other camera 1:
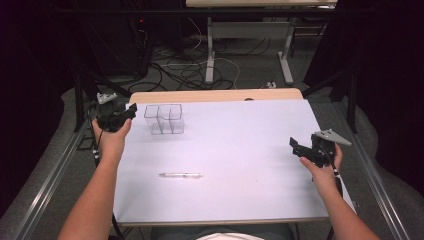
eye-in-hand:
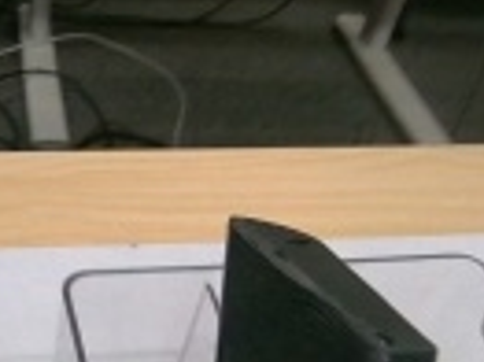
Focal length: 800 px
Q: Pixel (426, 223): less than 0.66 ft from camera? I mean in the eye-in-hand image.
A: no
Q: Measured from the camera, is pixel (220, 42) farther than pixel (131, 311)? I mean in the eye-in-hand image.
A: yes
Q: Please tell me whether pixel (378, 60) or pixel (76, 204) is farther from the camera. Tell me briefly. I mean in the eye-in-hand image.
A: When pixel (378, 60) and pixel (76, 204) are compared by camera distance, the farther is pixel (378, 60).
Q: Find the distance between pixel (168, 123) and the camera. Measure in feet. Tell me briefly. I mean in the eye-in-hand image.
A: Looking through the camera, pixel (168, 123) is about 5.2 ft away.
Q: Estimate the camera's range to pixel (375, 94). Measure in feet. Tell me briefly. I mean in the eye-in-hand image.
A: In camera coordinates, pixel (375, 94) has a depth of 6.0 ft.
